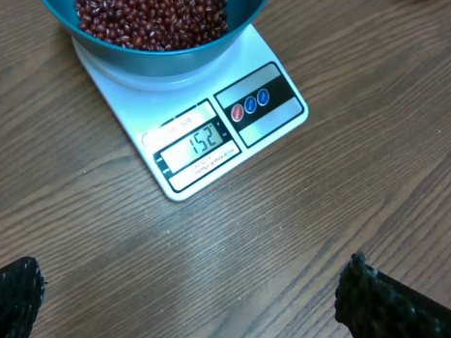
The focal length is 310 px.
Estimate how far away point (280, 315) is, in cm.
25.8
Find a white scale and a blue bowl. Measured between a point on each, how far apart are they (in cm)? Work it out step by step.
White scale: at (202, 117), depth ~ 26.8 cm
Blue bowl: at (147, 63), depth ~ 20.3 cm
Difference across the image ~ 4.5 cm
Depth difference = 26.8 - 20.3 = 6.5 cm
Distance = sqrt(difference across the image**2 + depth difference**2) = sqrt(4.5**2 + 6.5**2) = 7.9 cm
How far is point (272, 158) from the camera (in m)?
0.29
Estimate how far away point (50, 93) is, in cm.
28.1
